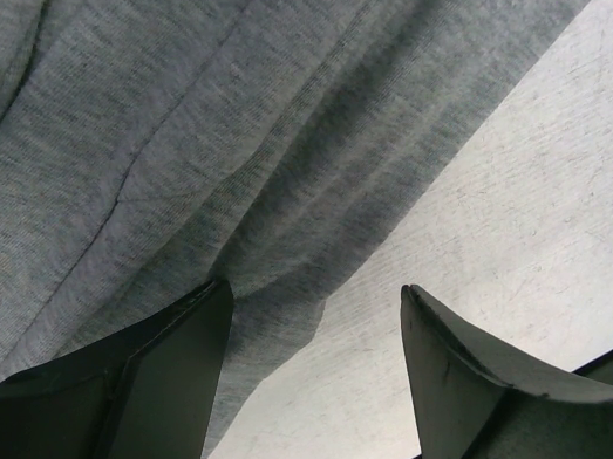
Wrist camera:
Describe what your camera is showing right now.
A rumpled grey piece of fabric lies on a pale surface, with my two black gripper fingers reaching in from the bottom of the view.
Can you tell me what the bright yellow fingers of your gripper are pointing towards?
My gripper fingers are black, not yellow, and they point towards grey fabric on a pale surface.
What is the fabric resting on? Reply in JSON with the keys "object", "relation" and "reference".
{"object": "grey fabric", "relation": "on", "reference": "pale surface"}
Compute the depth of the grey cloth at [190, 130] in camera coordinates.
11.4 centimetres
